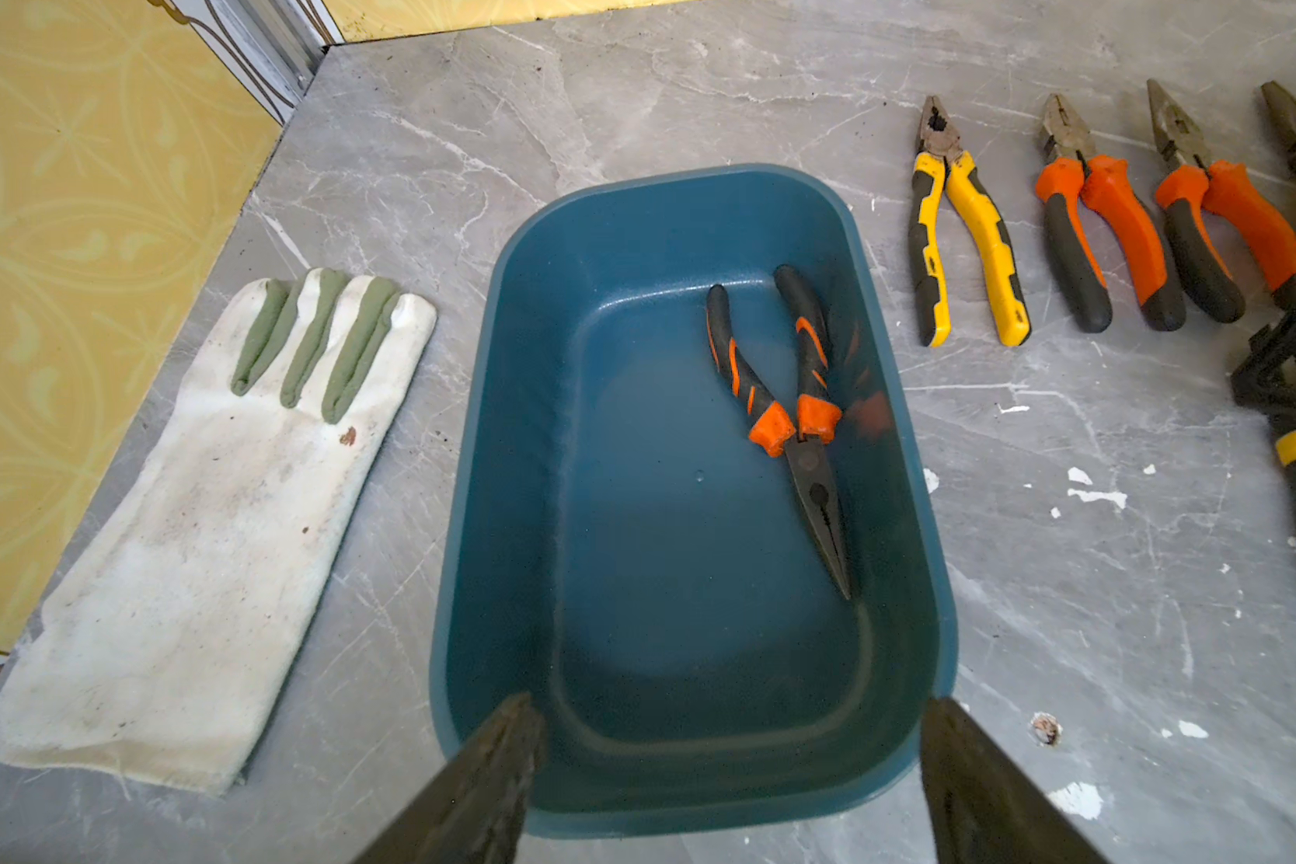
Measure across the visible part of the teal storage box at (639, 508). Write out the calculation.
Actual size ≈ 16.4 cm
Edges: (448, 532), (923, 473)
Apparent size = √((923 - 448)² + (532 - 473)²) = 479 px
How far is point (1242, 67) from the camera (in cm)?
33.9
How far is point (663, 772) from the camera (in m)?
0.195
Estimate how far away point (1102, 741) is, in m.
0.191
